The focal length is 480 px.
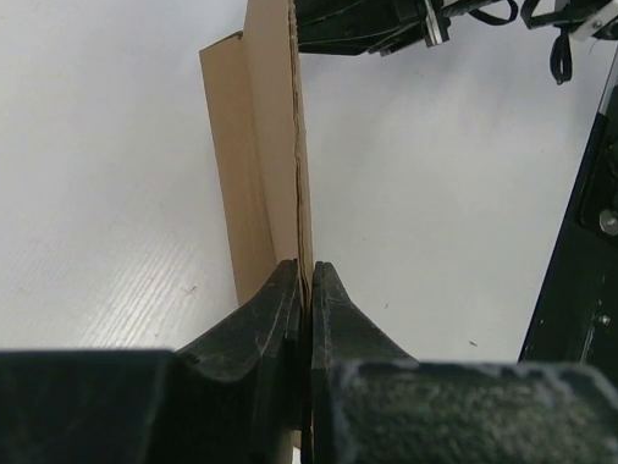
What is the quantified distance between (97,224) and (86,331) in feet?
0.27

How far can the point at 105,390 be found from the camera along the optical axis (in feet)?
0.11

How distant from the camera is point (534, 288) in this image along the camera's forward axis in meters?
0.48

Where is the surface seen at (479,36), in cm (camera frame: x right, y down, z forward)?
(18.8, -21.7, 51.2)

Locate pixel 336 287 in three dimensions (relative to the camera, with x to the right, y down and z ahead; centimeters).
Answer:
(0.7, 1.4, 11.8)

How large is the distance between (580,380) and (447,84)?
50.2 centimetres

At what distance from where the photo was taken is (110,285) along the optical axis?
0.38 m

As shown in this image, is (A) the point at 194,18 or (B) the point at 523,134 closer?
(A) the point at 194,18

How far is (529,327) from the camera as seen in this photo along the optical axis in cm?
46.7

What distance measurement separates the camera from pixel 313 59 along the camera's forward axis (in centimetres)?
45.6

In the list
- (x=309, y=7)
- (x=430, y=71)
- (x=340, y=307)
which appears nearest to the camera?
(x=340, y=307)

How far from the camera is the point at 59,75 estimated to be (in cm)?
39.7

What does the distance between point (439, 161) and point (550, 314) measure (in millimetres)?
190

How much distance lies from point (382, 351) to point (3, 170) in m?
0.39

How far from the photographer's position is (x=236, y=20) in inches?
17.48

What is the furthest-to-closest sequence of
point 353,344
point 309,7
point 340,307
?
1. point 309,7
2. point 340,307
3. point 353,344

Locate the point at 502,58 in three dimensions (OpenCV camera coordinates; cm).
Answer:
(21.5, -19.4, 51.5)

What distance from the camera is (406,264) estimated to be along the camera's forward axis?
0.45 metres

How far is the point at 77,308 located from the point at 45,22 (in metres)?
0.24

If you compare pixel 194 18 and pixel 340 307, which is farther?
pixel 194 18

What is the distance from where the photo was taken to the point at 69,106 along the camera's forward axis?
394mm

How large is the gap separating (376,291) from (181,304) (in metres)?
0.17

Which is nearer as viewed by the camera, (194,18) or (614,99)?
(194,18)
